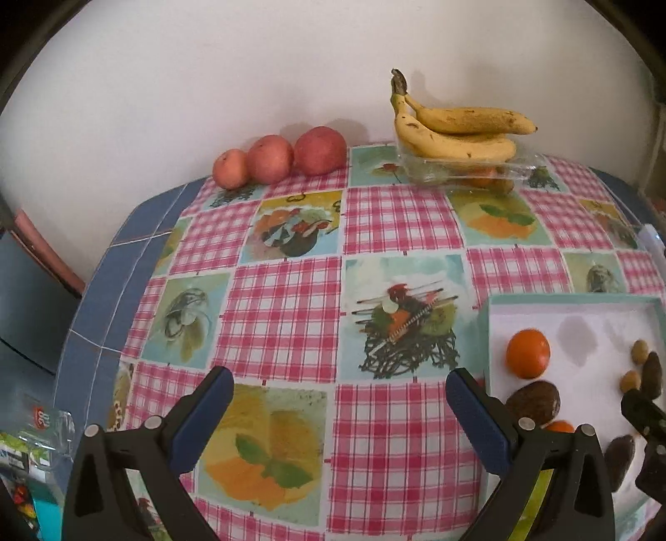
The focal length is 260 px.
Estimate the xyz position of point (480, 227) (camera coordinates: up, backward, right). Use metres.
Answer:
(0.071, -0.239, 0.154)

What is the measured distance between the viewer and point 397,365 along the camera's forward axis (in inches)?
7.48

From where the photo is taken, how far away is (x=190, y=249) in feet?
1.029

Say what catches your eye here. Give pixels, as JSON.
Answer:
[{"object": "clear dish", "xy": [520, 169]}]

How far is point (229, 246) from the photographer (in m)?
0.296

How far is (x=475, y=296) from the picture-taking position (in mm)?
206

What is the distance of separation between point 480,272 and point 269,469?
0.251 meters

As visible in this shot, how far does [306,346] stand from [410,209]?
188 millimetres

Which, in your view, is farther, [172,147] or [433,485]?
[172,147]

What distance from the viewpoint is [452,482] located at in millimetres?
132

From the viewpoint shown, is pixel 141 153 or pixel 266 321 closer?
pixel 266 321

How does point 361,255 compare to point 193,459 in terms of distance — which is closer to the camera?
point 193,459

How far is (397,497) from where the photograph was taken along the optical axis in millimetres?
135

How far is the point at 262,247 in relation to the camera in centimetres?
28.2

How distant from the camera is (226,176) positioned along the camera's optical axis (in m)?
0.353

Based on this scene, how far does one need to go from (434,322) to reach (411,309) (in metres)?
0.023

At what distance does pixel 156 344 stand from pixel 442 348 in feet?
0.997

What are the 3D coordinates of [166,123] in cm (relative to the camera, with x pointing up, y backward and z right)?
(34.1, -34.1, -34.4)
